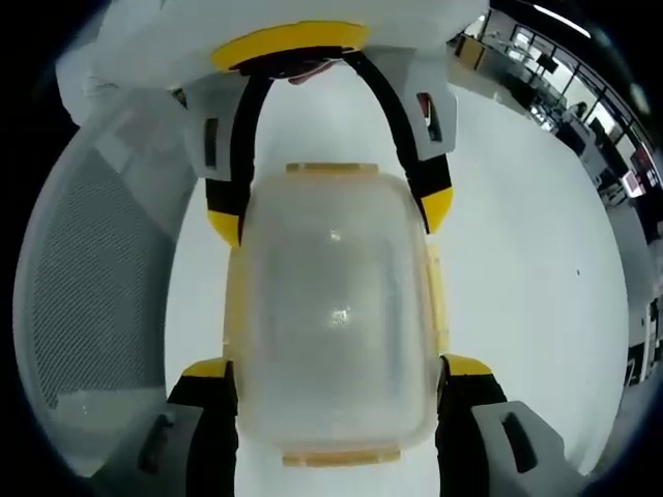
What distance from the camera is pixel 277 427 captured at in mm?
114

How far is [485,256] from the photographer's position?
8.03 inches

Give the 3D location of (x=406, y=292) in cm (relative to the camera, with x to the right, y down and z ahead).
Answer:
(5.3, 2.8, 15.6)

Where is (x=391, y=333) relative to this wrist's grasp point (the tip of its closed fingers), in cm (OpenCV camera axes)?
(2.8, 0.0, 1.8)

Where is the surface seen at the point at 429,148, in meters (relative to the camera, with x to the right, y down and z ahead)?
(0.046, -0.053, 0.092)

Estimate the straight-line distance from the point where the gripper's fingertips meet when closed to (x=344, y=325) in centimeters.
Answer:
2.2

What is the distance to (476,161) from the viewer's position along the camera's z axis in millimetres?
260

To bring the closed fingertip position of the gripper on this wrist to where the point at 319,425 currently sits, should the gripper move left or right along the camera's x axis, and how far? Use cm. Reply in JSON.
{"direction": "left", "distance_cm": 2.2}

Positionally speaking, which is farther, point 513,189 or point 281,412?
point 513,189

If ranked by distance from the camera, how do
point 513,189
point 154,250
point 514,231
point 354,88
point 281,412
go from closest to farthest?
point 281,412, point 154,250, point 514,231, point 513,189, point 354,88

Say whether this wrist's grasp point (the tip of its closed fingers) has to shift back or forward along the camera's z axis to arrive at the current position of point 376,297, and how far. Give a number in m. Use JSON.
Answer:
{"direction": "forward", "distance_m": 0.026}

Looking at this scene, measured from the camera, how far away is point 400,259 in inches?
6.39

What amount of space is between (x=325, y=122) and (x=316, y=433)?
13.60 inches

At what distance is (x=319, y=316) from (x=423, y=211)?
0.10 metres

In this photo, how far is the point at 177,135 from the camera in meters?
0.20

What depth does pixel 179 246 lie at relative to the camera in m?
0.20

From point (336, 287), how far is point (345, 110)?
0.905 feet

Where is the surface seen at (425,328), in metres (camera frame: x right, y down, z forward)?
(0.067, 0.054, 0.147)

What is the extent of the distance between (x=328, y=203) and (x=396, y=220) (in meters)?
0.06

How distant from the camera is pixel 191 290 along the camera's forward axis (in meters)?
0.18

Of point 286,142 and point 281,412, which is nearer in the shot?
point 281,412

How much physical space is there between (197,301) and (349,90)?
397mm

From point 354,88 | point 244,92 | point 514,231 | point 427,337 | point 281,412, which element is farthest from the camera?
point 354,88

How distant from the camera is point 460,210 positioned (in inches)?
8.79

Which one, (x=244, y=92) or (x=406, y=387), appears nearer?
(x=244, y=92)

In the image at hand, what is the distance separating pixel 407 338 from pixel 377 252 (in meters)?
0.07

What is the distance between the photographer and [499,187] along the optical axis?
244 mm
